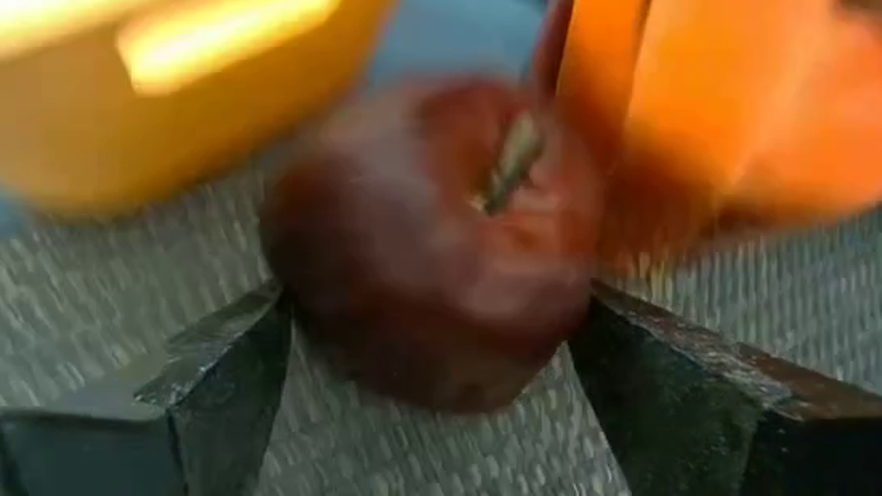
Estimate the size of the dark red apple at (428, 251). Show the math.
Physical size ≈ 6.1 cm
Endpoints: (332, 361), (548, 114)
Apparent size = √((548 - 332)² + (361 - 114)²) = 328 px
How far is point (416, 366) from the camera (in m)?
0.09
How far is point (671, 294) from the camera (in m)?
0.17
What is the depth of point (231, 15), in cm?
10.1
